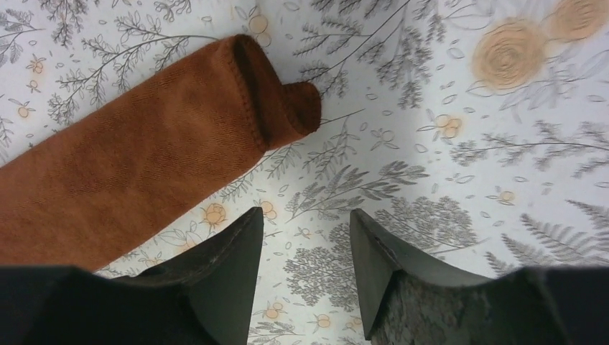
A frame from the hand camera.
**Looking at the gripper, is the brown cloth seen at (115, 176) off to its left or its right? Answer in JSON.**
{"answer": "left"}

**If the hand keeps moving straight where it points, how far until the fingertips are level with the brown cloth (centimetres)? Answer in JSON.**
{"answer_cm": 6.6}

